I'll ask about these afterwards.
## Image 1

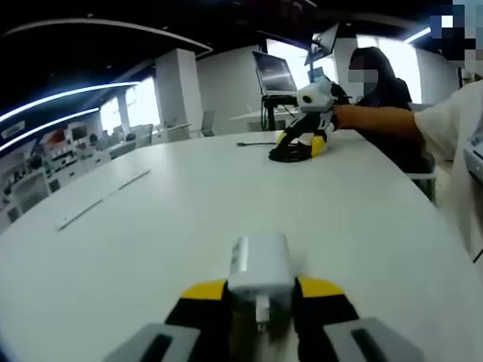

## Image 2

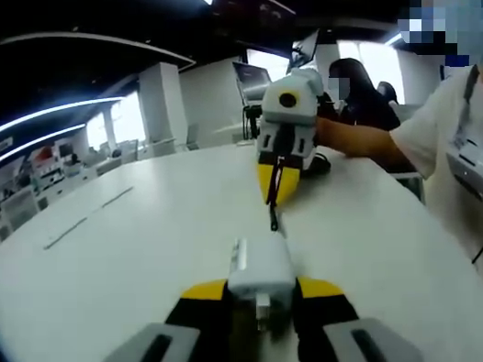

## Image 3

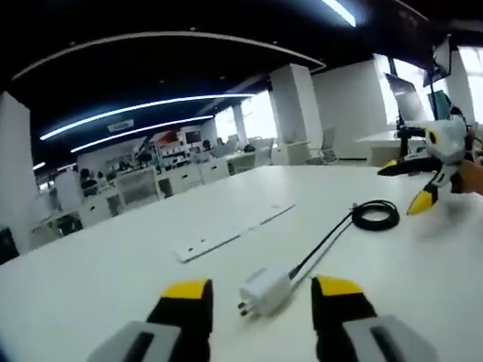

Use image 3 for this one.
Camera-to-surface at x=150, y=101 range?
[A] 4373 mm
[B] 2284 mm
A
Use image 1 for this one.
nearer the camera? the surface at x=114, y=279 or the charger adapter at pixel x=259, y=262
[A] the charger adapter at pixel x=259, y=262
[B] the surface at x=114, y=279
A
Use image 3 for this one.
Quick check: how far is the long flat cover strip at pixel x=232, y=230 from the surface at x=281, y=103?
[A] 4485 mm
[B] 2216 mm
A
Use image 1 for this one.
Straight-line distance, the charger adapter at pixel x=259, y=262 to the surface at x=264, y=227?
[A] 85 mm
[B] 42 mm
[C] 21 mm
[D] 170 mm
A
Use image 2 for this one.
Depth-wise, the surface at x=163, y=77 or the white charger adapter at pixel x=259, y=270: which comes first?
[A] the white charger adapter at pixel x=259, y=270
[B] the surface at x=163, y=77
A
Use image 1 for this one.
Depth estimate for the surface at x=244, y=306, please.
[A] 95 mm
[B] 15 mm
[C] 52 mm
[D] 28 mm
A
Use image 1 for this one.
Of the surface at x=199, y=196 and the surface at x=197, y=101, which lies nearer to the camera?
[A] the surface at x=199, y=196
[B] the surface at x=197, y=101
A
